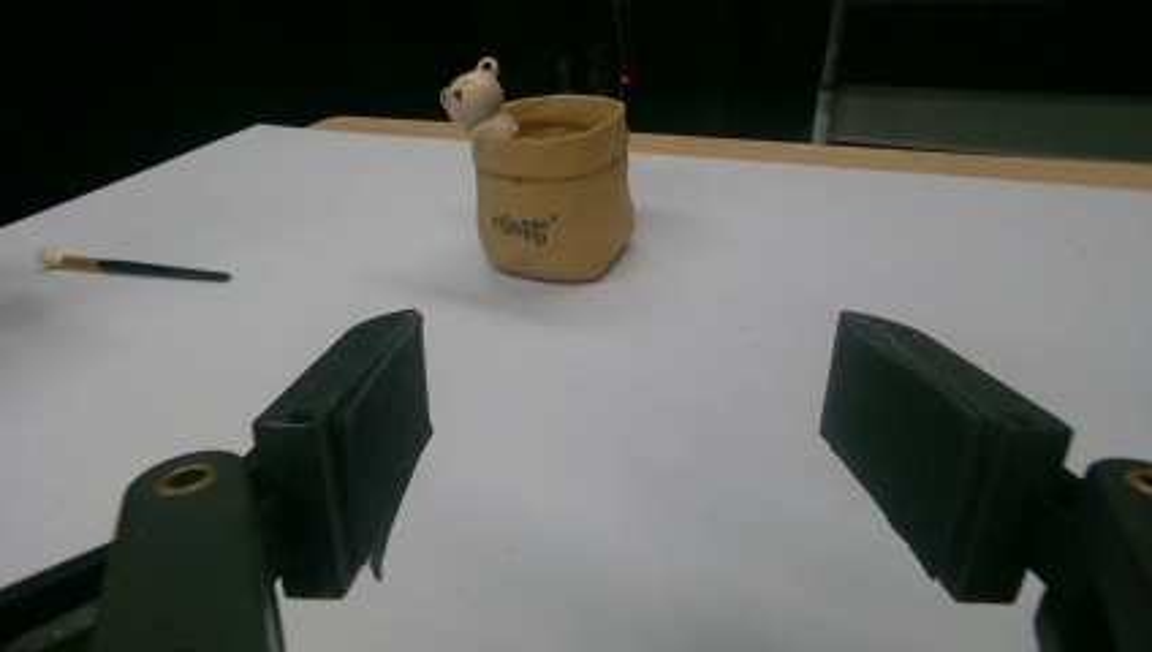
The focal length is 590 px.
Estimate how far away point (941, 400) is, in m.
0.07
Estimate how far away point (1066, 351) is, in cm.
22.4
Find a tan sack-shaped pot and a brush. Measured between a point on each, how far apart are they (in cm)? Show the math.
Tan sack-shaped pot: at (552, 199), depth ~ 27.7 cm
Brush: at (52, 259), depth ~ 40.1 cm
Difference in the image plane ~ 34.7 cm
Depth difference = 40.1 - 27.7 = 12.4 cm
Distance = sqrt(difference in the image plane**2 + depth difference**2) = sqrt(34.7**2 + 12.4**2) = 36.8 cm
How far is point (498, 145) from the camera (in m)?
0.27
